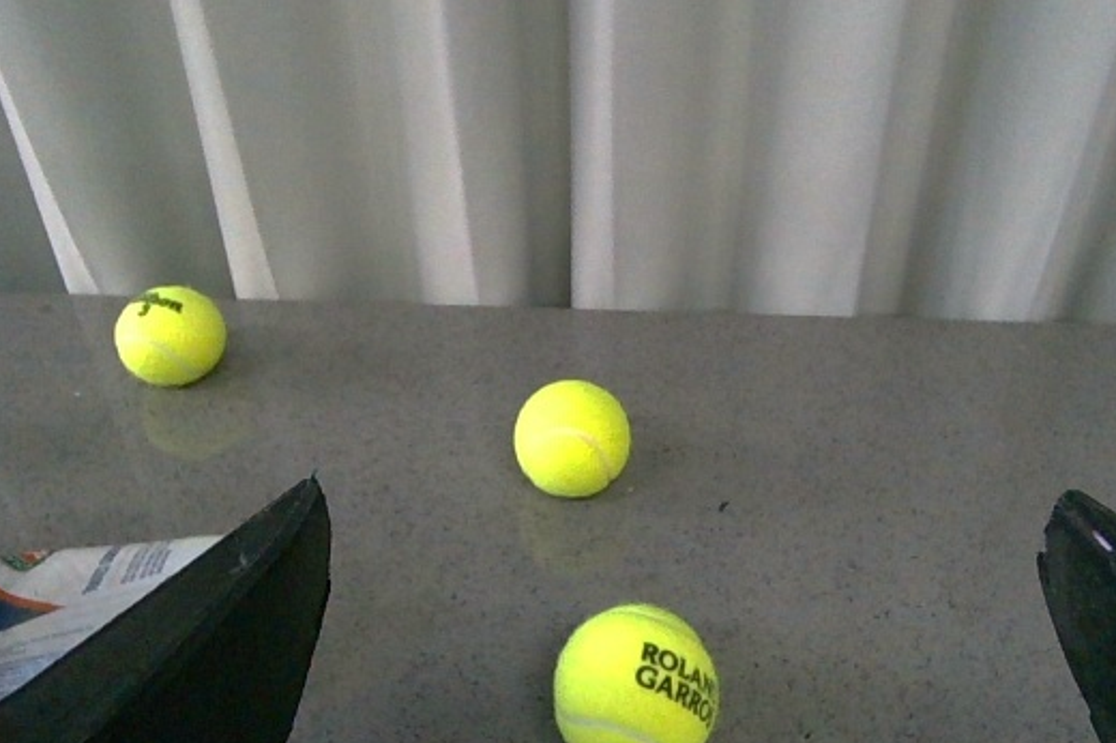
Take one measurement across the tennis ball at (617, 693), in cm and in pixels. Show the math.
Real size ~ 6.5 cm
Opposite edges: (554, 693), (717, 693)
Apparent size = 717 - 554 = 163 px
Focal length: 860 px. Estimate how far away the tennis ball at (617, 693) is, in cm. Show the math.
Distance = focal length * real size / apparent size = 860 * 6.5 / 163 = 34.3 cm
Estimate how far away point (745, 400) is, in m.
0.598
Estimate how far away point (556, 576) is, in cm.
45.4
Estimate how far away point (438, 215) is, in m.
0.676
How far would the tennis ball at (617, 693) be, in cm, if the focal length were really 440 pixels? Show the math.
Distance = focal length * real size / apparent size = 440 * 6.5 / 163 = 17.5 cm
